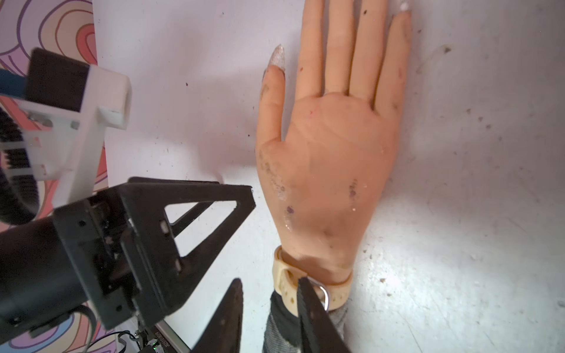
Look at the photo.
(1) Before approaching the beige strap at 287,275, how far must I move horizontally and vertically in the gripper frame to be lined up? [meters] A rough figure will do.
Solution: 0.01 meters right; 0.02 meters down
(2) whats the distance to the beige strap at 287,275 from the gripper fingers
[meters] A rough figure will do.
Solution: approx. 0.03 meters
